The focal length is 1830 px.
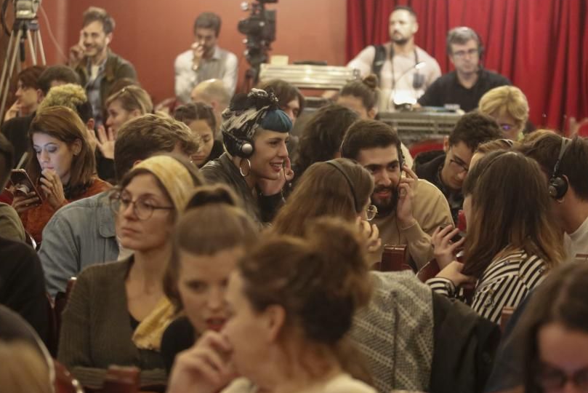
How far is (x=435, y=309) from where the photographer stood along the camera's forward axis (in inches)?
152

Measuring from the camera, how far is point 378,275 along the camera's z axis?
12.8ft

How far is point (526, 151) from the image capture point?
5.49 meters

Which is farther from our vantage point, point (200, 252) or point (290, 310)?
point (200, 252)

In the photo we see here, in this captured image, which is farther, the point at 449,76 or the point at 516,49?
the point at 516,49

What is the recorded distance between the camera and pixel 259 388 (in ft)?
9.05

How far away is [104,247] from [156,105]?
437 inches

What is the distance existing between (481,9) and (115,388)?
14308mm

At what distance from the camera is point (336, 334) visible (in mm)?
2713

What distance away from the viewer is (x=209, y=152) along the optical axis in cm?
795

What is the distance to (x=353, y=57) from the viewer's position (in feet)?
57.6

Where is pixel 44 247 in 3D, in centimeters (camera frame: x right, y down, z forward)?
(-77, 16, 563)

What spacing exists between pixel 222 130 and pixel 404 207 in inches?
28.4

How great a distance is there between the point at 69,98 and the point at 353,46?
9392 millimetres

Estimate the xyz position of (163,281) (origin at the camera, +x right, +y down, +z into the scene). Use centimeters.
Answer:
(-28, 18, 390)

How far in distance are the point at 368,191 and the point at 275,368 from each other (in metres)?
1.92

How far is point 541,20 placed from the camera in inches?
665

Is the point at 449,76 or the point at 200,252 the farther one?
the point at 449,76

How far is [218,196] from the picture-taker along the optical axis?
366 centimetres

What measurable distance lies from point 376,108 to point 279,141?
4298mm

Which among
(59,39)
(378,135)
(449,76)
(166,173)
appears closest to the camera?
(166,173)

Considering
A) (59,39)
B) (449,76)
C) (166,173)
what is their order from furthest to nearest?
1. (59,39)
2. (449,76)
3. (166,173)

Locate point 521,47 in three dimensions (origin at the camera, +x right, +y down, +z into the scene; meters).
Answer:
(2.12, -1.38, 17.07)
